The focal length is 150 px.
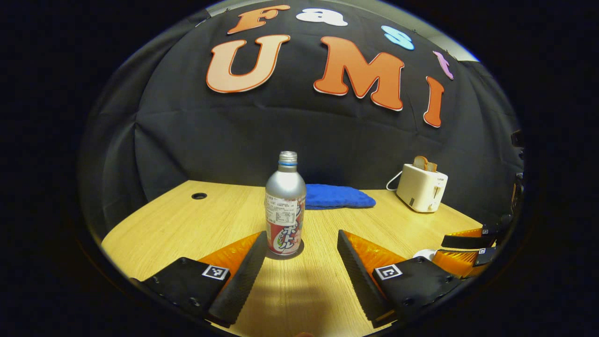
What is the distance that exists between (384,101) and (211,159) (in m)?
0.59

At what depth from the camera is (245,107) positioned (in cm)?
36.3

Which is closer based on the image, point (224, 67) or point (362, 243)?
point (362, 243)

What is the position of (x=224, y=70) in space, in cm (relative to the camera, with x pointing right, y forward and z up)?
(-22.3, 30.9, 34.3)

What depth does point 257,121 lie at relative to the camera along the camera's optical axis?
38.2cm

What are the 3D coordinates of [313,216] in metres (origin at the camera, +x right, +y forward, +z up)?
(0.033, 0.329, -0.120)

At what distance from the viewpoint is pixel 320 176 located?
473mm

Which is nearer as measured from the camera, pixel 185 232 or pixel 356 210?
pixel 185 232

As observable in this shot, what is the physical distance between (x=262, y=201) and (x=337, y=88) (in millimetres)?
414

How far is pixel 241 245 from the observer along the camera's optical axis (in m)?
0.11

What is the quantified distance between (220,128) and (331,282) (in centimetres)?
47.9

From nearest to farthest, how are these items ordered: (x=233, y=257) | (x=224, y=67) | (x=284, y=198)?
(x=233, y=257)
(x=284, y=198)
(x=224, y=67)

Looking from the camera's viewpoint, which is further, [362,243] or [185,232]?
[185,232]

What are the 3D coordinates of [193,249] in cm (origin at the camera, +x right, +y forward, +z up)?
(-17.8, 17.1, -15.1)

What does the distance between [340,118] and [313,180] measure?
0.23 m

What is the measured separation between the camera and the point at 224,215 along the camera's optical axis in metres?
0.30

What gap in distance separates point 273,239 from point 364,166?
41.0cm

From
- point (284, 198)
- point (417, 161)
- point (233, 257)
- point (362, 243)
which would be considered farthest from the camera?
point (417, 161)

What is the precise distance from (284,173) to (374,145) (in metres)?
0.39

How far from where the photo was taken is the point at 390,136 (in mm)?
441

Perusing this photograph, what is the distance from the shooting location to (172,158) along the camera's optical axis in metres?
0.39

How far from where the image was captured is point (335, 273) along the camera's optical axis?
0.547 ft

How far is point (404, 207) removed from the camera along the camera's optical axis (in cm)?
38.5
